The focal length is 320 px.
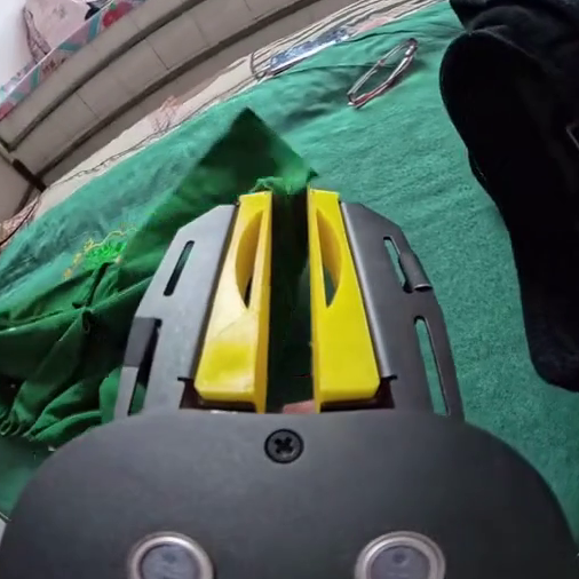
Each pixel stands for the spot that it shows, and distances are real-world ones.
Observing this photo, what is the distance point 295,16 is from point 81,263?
1368mm

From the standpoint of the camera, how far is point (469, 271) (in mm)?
277

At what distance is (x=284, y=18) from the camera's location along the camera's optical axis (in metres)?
1.102

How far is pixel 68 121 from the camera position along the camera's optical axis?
1.346 m

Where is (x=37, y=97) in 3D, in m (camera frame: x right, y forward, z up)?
(-1.371, 1.178, 0.907)

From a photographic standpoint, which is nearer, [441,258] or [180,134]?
[441,258]

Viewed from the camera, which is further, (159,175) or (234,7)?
(234,7)

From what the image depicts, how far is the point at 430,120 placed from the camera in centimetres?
36.0

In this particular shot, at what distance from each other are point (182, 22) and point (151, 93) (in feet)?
1.312

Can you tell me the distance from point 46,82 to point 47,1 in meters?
1.337

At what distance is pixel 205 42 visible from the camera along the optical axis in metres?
1.152

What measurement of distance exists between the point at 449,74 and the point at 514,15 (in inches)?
2.11

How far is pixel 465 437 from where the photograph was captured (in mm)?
53

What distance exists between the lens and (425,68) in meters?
0.399

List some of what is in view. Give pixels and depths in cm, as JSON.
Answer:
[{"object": "small metal clip", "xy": [383, 71], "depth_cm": 43.2}]

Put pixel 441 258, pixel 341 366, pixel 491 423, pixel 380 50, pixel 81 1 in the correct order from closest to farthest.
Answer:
pixel 341 366
pixel 491 423
pixel 441 258
pixel 380 50
pixel 81 1

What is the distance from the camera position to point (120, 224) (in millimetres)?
578

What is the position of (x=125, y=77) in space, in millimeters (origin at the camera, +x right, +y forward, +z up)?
(-833, 1218, 989)
